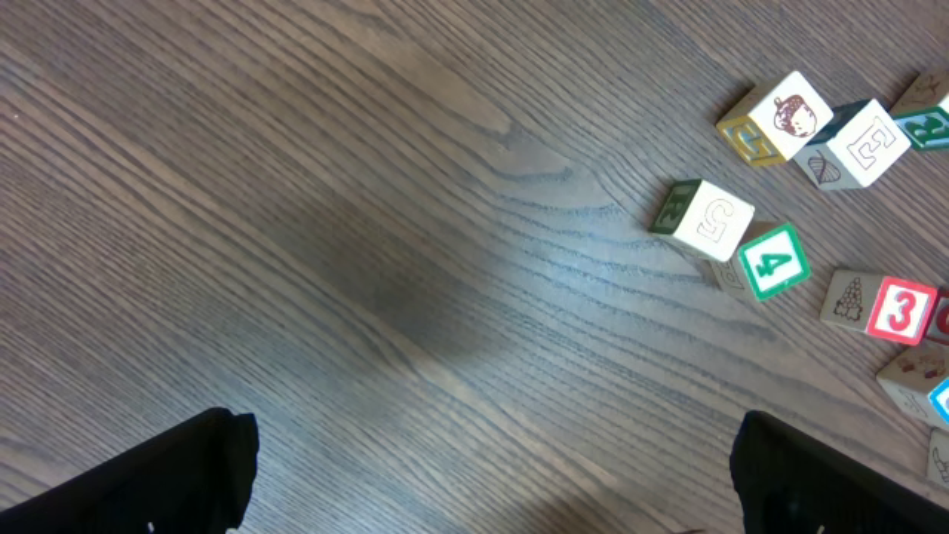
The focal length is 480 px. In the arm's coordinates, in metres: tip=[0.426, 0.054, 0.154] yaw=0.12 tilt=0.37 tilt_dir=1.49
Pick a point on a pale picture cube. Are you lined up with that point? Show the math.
Pale picture cube: pixel (862, 143)
Spot straight below the gripper: (450, 305)
Gap right in the picture: about 0.193 m
Gap up in the picture: about 0.081 m
Picture right, in the arm's axes = (cos(yaw), sin(yaw)) = (cos(0.12), sin(0.12)) = (0.993, 0.120)
Picture up, in the arm's axes = (-sin(yaw), cos(yaw)) = (-0.120, 0.993)
Move = gap right * picture right + gap up * picture up = 0.193 * (0.993, 0.120) + 0.081 * (-0.120, 0.993) = (0.182, 0.104) m
Target = tip + move = (0.426, 0.054) + (0.182, 0.104) = (0.608, 0.158) m
Length of the move = sqrt(0.182^2 + 0.104^2) = 0.210 m
Lined up (within 0.02 m)? 0.210 >= 0.02, so no
